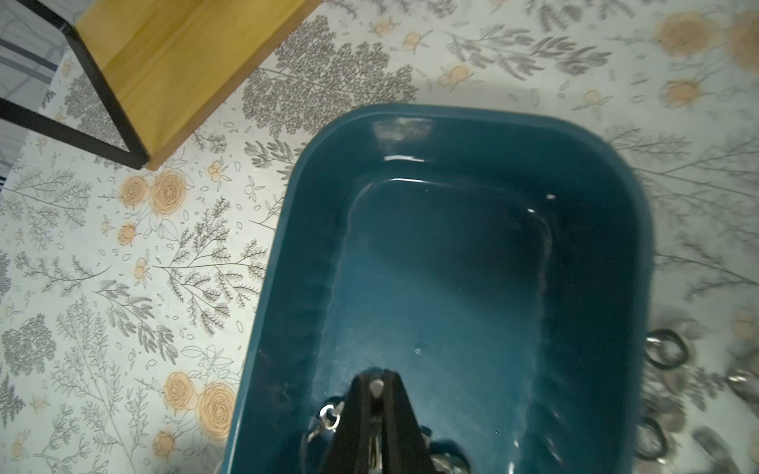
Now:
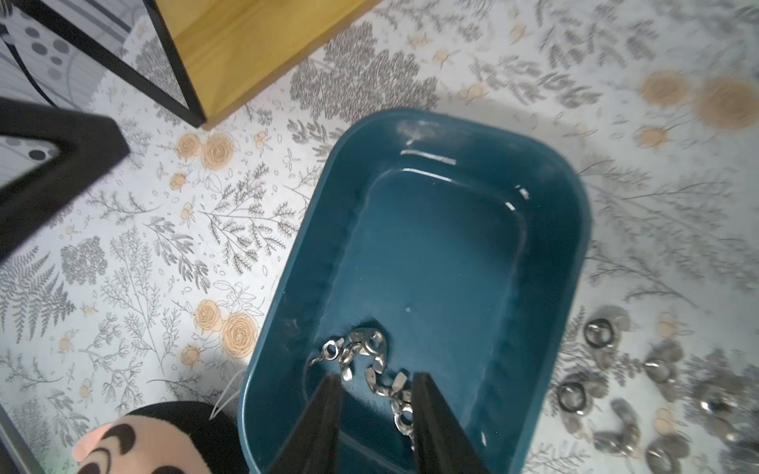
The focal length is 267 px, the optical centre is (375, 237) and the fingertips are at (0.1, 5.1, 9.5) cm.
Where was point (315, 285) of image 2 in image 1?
[301, 338]
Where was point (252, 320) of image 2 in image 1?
[232, 390]
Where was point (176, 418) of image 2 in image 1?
out of view
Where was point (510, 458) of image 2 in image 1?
out of view
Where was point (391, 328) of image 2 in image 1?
[400, 377]
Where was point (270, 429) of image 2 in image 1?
out of view
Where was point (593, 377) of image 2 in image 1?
[664, 404]
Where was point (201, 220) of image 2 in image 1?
[158, 276]
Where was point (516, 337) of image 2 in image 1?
[561, 370]
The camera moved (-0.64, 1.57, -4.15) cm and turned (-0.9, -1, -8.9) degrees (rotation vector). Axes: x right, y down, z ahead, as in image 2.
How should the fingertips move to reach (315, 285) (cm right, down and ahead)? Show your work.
Match in image 1: (301, 338)
Lens distortion: small
Without the rotation = (301, 338) rotated by (0.9, 1, 8.9) degrees = (292, 321)
Shift in y = 321 - 285 = 36 px
Pixels from centre = 321 - 237 = 84 px
Depth = (focal length · move down - pixels from centre · move ahead) / shift = (267 · 1.57 - 84 · (-4.15)) / 36 = (419.19 - (-348.6)) / 36 = 767.79 / 36 = 21.3 cm
Right of the camera ≈ -4.8 cm
Down from the camera ≈ 3.6 cm
Offset = (right, down, depth) - fingertips = (-4.8, 3.6, 21.3) - (0.1, 5.1, 9.5) = (-4.9, -1.5, 11.8) cm
Would the fingertips close on that exact spot? no
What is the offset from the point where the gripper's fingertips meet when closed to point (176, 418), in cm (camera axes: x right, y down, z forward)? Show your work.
Match in image 1: out of view, so can't triangulate
Depth ≈ 20.2 cm
Right of the camera ≈ -15.1 cm
Down from the camera ≈ 12.9 cm
Offset = (right, down, depth) - fingertips = (-15.1, 12.9, 20.2) - (0.1, 5.1, 9.5) = (-15.2, 7.8, 10.7) cm
Would the fingertips close on that exact spot? no
